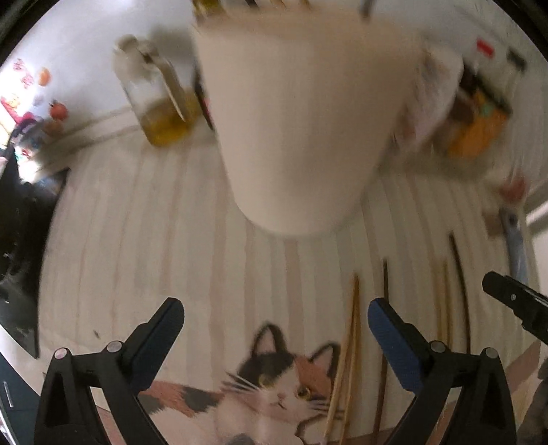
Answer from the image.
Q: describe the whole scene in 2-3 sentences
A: A pale striped mat printed with a cat's face covers most of the surface, with several light and dark chopsticks or thin sticks lying on it. A large off-white tapered container stands at the back, with a clear bottle of yellowish liquid to its left and blurry bottles to its right. Dark gripper parts reach into the frame from the bottom and right.
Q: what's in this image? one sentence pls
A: A wrist or gripper camera view of chopsticks lying on a striped mat with a cat picture, with a large pale container and a bottle of yellowish liquid behind them.
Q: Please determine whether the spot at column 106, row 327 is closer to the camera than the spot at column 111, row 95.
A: yes
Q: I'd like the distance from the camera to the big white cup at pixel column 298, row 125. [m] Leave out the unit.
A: 0.113
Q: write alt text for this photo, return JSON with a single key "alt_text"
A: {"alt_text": "Black gripper parts over a striped mat with a cat print, where light and dark sticks lie in front of a large off-white container and a bottle of yellowish liquid."}
